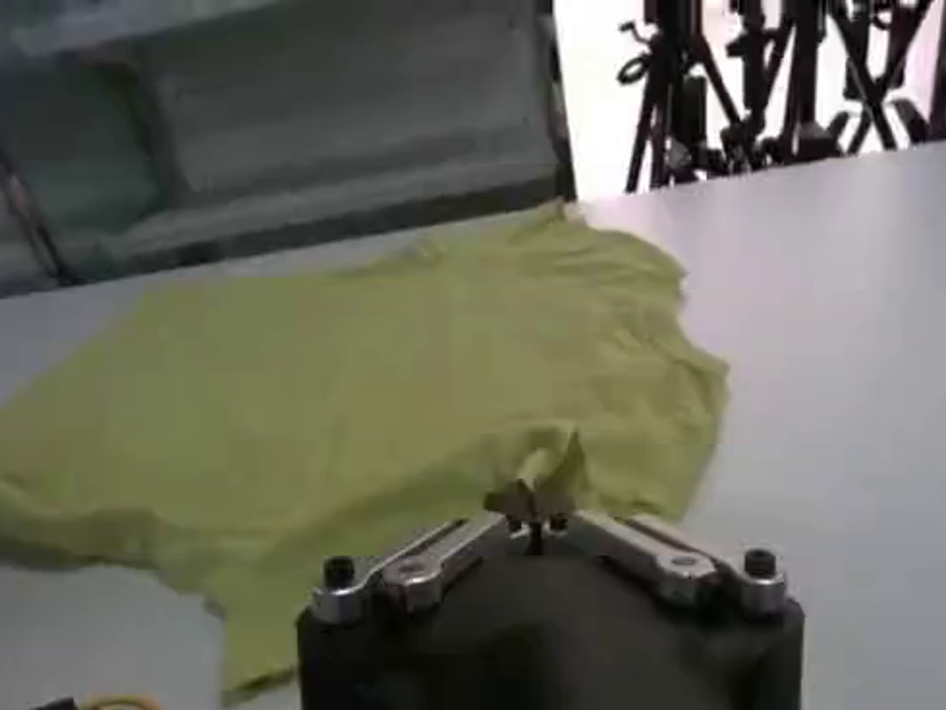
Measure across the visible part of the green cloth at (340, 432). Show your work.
Physical span ~ 39.2 cm
Opposite edges: (46, 554), (679, 292)
Apparent span = sqrt((679 - 46)**2 + (554 - 292)**2) = 685 px
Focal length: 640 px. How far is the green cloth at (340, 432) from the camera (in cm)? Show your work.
Distance = focal length * physical span / apparent span = 640 * 39.2 / 685 = 36.6 cm
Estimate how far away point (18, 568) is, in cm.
31.0
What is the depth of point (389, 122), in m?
1.460
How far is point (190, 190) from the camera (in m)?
1.522
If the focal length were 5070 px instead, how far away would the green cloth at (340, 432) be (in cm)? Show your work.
Distance = focal length * physical span / apparent span = 5070 * 39.2 / 685 = 290.1 cm
